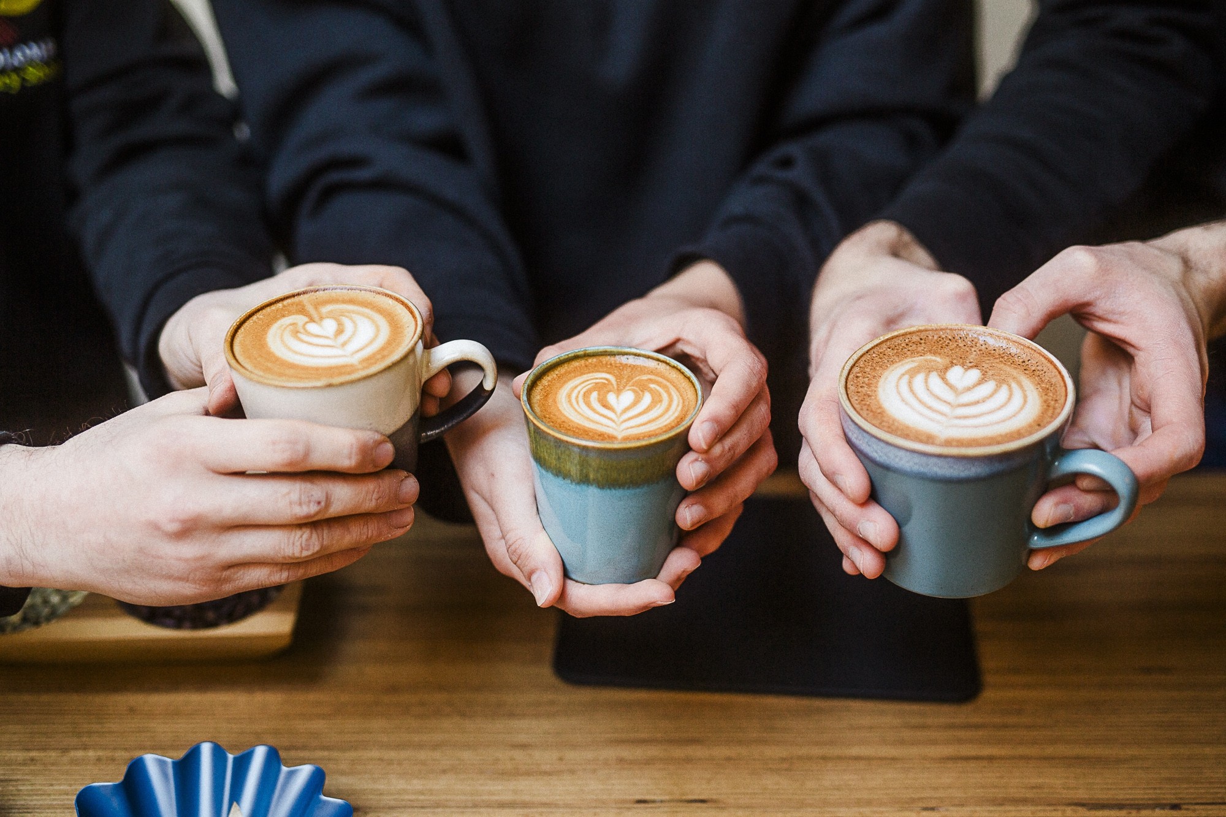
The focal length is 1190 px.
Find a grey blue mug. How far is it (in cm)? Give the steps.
Pixel: (976, 496)
Edges: (873, 491), (1135, 501)
Apparent size = √((1135 − 873)² + (501 − 491)²) = 262 px
Actual size ≈ 10.4 cm
Distance from the camera = focal length × actual size ÷ apparent size = 1190 × 10.4 ÷ 262 = 47.2 cm
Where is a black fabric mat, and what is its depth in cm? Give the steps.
Pixel: (782, 624)
Edges: (561, 624), (970, 628)
Apparent size = √((970 − 561)² + (628 − 624)²) = 409 px
Actual size ≈ 21.5 cm
Distance from the camera = focal length × actual size ÷ apparent size = 1190 × 21.5 ÷ 409 = 62.6 cm
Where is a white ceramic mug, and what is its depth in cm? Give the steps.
Pixel: (370, 389)
Edges: (235, 382), (493, 391)
Apparent size = √((493 − 235)² + (391 − 382)²) = 258 px
Actual size ≈ 10.4 cm
Distance from the camera = focal length × actual size ÷ apparent size = 1190 × 10.4 ÷ 258 = 48.0 cm
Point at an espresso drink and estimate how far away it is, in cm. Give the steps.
Pixel: (956, 388)
Edges: (846, 380), (1066, 393)
Apparent size = √((1066 − 846)² + (393 − 380)²) = 220 px
Actual size ≈ 9.2 cm
Distance from the camera = focal length × actual size ÷ apparent size = 1190 × 9.2 ÷ 220 = 49.8 cm
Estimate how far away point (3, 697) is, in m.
0.593
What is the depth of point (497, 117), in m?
0.799
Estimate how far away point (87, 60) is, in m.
0.774
